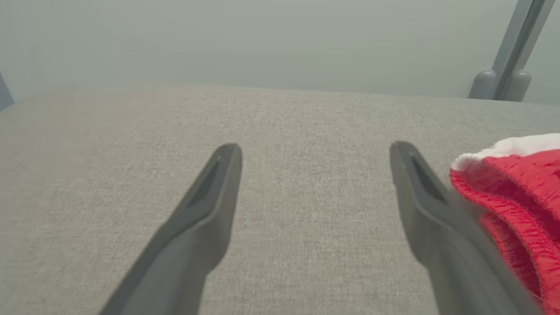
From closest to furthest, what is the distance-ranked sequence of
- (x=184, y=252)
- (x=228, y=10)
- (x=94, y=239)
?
1. (x=184, y=252)
2. (x=94, y=239)
3. (x=228, y=10)

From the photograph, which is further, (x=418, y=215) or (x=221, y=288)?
(x=221, y=288)

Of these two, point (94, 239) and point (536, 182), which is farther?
point (94, 239)

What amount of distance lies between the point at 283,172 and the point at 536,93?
69.3 cm

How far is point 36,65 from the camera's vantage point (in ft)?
2.414

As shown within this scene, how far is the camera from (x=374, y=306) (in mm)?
188

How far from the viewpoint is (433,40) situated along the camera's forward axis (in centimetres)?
64.2

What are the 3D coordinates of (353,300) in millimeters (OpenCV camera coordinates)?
(37, 72, 191)

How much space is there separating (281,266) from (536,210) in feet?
0.464

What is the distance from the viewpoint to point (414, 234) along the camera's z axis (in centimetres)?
8.2

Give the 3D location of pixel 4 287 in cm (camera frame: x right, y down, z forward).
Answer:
(-14.2, 6.7, 20.9)

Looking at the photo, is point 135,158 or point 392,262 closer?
point 392,262

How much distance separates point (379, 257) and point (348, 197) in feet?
0.158

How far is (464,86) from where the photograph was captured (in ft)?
2.284

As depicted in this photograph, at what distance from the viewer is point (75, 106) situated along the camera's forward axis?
35.1cm

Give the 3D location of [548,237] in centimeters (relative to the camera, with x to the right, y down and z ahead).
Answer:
(13.4, 4.1, 17.4)

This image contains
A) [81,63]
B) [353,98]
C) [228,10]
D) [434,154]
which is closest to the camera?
[434,154]

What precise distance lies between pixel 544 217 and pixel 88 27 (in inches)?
28.97

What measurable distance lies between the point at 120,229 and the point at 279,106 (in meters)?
0.165

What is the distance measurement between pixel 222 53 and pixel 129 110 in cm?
38.2

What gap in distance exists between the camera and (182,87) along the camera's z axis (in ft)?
1.221

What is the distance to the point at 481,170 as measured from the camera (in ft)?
0.686

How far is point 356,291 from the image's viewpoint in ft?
0.638
